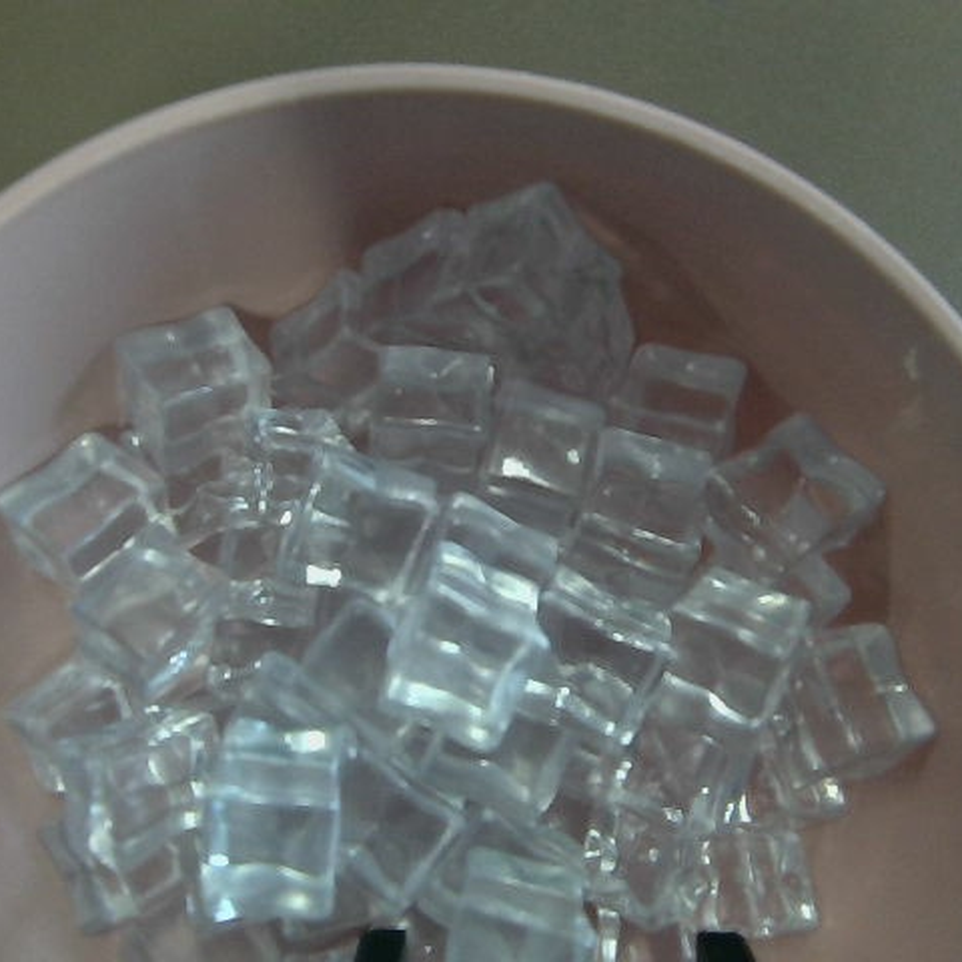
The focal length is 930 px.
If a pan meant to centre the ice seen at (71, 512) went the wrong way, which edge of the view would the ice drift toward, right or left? Left.
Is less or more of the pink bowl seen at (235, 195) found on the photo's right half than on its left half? Less.
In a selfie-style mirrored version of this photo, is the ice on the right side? Yes.
